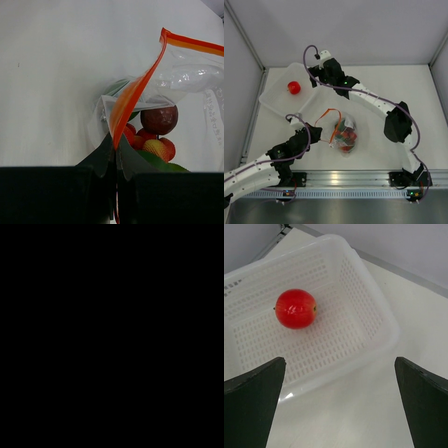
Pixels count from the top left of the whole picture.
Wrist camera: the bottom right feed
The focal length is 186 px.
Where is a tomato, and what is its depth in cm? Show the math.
Pixel: (295, 309)
Endpoints: (276, 301), (315, 316)
Apparent size = sqrt((315 - 276)^2 + (316 - 301)^2) = 42 px
True size: about 7.6 cm
Depth = focal length * true size / apparent size = 186 * 7.6 / 42 = 33.7 cm
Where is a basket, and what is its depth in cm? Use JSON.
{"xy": [370, 291], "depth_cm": 31.5}
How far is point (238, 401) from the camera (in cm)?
8.4
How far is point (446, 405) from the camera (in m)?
0.079
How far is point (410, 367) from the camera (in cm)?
12.3
